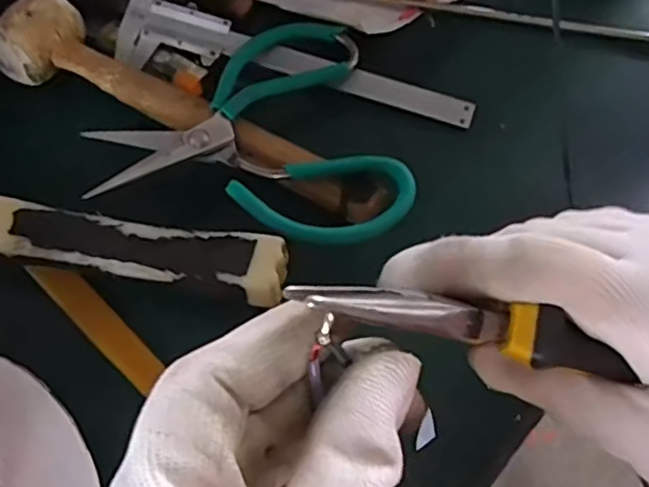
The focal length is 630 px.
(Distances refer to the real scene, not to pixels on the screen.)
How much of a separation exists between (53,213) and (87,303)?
0.051m

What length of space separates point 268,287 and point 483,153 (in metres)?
0.162

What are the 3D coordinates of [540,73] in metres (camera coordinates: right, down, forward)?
(0.135, -0.106, 0.403)

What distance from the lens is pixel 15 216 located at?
333mm

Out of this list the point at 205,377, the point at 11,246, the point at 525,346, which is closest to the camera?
the point at 205,377

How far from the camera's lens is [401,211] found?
33.5 cm

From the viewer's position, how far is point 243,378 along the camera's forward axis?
151 mm

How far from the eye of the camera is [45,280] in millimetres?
348

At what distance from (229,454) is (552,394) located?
10.7 centimetres

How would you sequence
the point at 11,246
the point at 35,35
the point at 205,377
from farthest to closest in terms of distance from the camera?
the point at 35,35
the point at 11,246
the point at 205,377

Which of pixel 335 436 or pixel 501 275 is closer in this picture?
pixel 335 436

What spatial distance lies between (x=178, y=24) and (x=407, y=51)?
14.7cm

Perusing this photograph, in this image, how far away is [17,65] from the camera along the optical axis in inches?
15.13

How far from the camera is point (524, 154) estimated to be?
1.272ft

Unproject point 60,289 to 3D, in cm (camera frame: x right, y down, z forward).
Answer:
(-14.5, 2.5, 34.3)

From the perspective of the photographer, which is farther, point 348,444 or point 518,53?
point 518,53

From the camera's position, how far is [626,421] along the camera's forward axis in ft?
0.608

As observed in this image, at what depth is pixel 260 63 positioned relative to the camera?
1.314 feet

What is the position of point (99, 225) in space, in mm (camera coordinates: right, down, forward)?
(-118, -10, 330)

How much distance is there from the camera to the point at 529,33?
1.371ft

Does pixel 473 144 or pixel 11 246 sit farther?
pixel 473 144

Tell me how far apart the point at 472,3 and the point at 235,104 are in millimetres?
180
